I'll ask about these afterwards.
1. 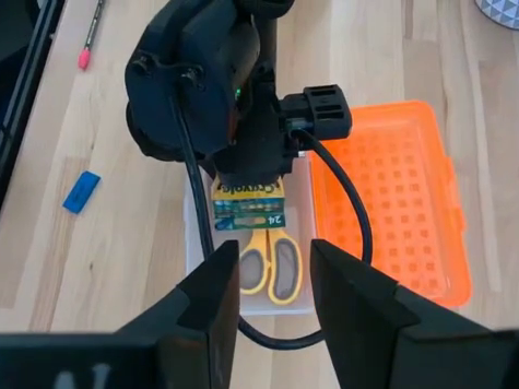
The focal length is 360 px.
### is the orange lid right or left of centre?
right

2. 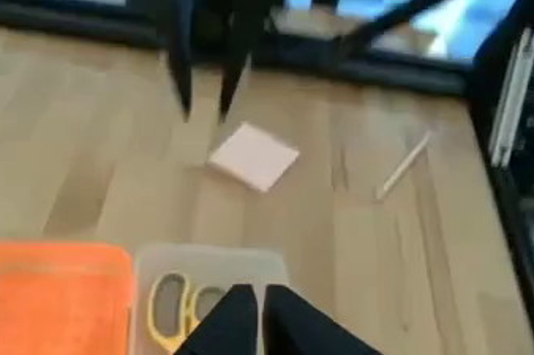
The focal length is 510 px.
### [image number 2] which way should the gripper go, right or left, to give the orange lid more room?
right

